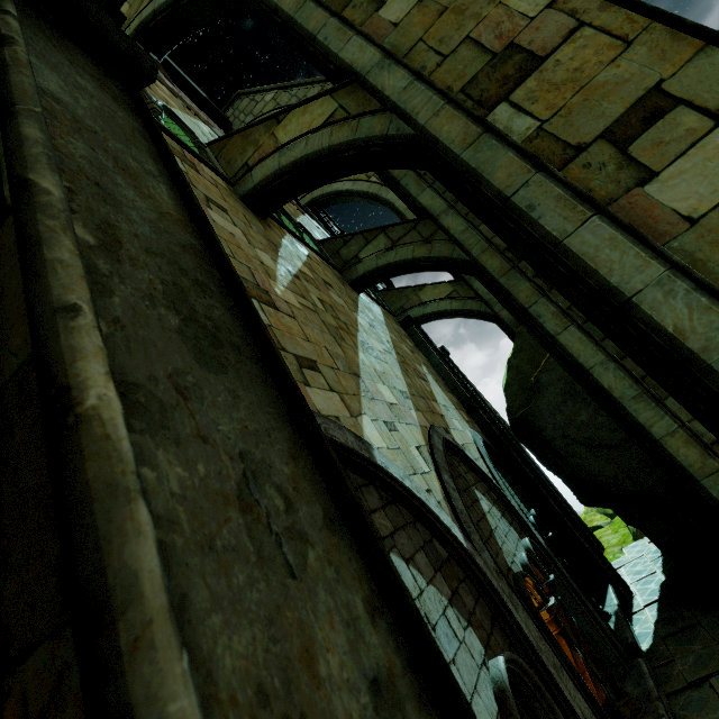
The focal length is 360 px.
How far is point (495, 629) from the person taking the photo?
346 cm

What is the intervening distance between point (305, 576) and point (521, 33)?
6.65 metres

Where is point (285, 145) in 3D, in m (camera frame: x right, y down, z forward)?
(-1.33, -3.87, 6.50)

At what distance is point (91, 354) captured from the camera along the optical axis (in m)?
0.54

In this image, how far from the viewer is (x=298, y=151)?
6.29m

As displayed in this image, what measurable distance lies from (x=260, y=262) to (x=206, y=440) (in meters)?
4.91

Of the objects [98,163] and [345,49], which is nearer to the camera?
[98,163]

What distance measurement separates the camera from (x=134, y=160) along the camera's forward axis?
1.27 m

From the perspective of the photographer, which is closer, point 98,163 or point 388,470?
point 98,163

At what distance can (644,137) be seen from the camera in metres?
3.85

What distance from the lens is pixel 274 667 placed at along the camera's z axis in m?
0.48

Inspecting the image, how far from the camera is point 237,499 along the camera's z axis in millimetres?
623

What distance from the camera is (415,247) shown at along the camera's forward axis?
9.69 metres

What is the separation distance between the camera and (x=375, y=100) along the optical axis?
5750 millimetres

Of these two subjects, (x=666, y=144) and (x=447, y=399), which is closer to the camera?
(x=666, y=144)

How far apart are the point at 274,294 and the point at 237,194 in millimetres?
3322

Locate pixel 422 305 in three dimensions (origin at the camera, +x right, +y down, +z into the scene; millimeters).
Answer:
(2476, -2125, 14023)

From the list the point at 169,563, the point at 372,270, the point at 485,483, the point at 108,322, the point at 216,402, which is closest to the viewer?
the point at 169,563

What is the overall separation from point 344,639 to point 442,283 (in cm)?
1405

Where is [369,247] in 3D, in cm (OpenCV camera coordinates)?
(28, -323, 1039)

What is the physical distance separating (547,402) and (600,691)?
645cm

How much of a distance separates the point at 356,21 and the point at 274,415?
805cm

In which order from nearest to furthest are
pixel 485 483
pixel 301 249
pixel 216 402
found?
pixel 216 402 < pixel 485 483 < pixel 301 249
